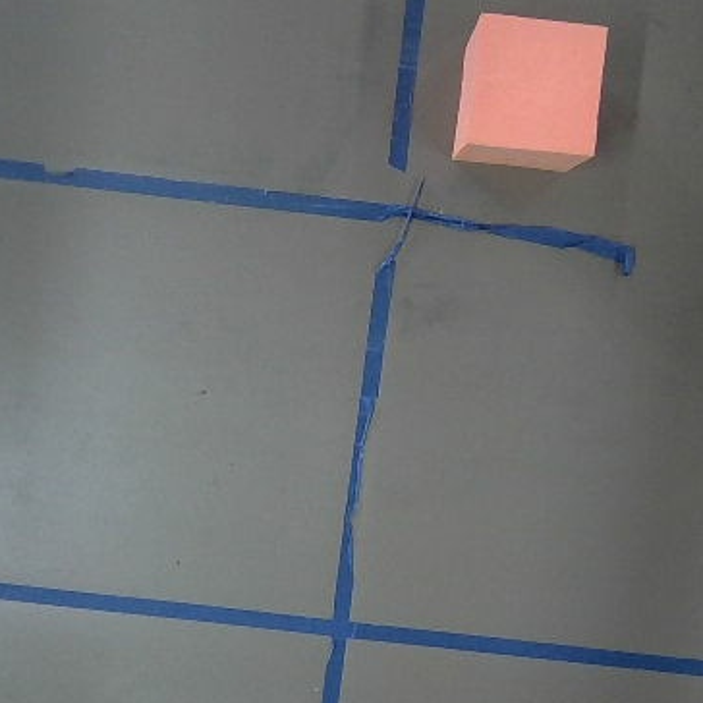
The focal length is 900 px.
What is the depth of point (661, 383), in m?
0.50
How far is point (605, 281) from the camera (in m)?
0.49
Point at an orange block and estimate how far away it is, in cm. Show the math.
Position in the image: (530, 103)
Opposite edges: (462, 85), (599, 100)
Size in pixels = √((599 - 462)² + (100 - 85)²) = 138 px
True size ≈ 6.5 cm
Depth = focal length · true size / size in pixels = 900 · 6.5 / 138 = 42.4 cm
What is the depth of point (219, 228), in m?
0.49
